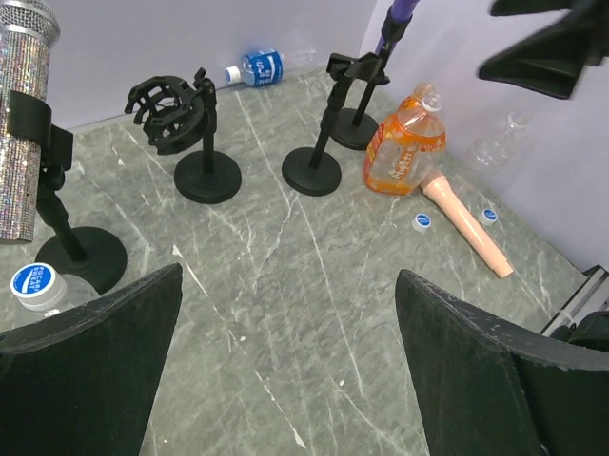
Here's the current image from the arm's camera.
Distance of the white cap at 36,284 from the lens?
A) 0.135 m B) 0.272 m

B

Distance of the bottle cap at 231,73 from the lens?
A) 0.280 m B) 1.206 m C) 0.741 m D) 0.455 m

C

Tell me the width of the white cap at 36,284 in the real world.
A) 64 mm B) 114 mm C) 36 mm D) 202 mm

C

